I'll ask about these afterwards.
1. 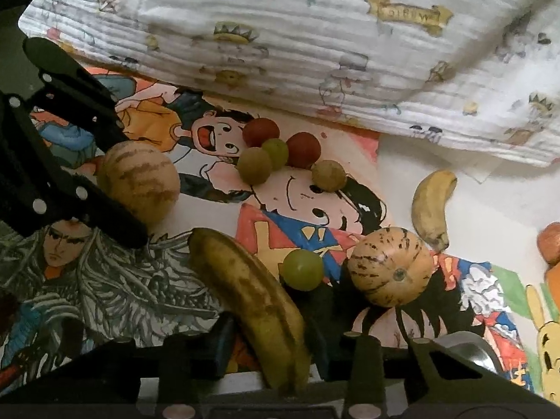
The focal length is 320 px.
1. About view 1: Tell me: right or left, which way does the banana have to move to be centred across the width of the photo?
left
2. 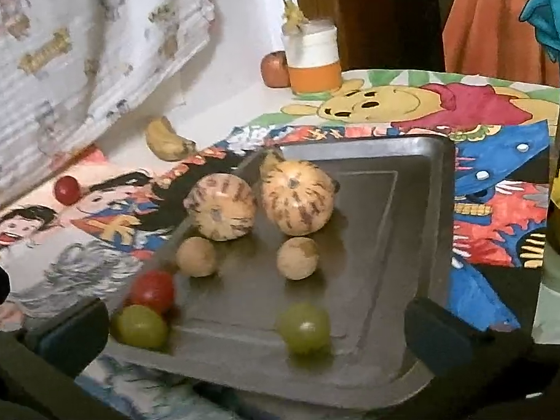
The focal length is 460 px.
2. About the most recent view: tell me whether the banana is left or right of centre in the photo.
left
